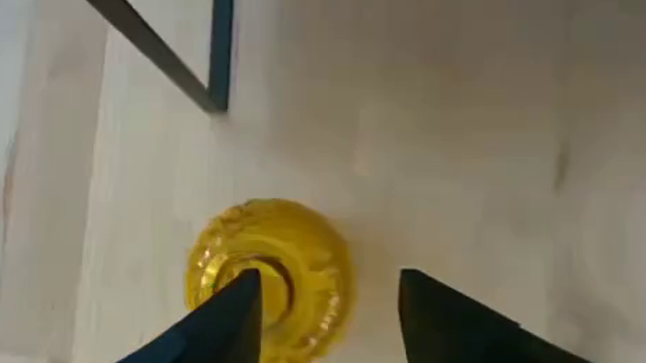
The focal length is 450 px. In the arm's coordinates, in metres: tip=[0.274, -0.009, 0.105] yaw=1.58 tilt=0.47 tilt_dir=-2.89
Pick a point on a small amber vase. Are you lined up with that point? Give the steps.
Small amber vase: pixel (269, 236)
Spot straight below the gripper: (332, 281)
Offset right in the picture ≈ -0.019 m
Offset up in the picture ≈ 0.013 m
Picture right, in the arm's axes = (cos(yaw), sin(yaw)) = (cos(1.58), sin(1.58)) = (-0.009, 1.000)
Picture up, in the arm's axes = (-sin(yaw), cos(yaw)) = (-1.000, -0.009)
Move = offset right * picture right + offset up * picture up = -0.019 * (-0.009, 1.000) + 0.013 * (-1.000, -0.009) = (-0.013, -0.019) m
Goal = tip + move = (0.274, -0.009) + (-0.013, -0.019) = (0.261, -0.028) m
Length of the move = sqrt((-0.013)^2 + (-0.019)^2) = 0.023 m
Lined up (within 0.02 m)? 0.023 >= 0.02, so no
